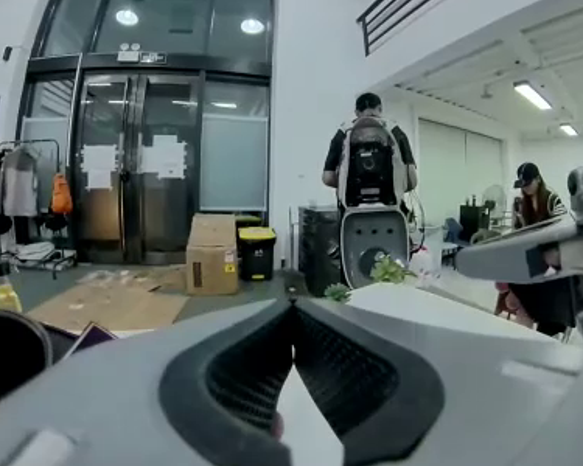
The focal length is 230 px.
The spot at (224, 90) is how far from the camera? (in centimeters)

261.8 centimeters.

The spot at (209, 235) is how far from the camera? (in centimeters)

240.2 centimeters.

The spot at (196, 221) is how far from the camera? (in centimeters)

247.5 centimeters.

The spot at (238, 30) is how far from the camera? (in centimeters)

245.3 centimeters.

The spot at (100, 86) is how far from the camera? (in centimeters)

206.7 centimeters.

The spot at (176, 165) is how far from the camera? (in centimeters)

263.0 centimeters.

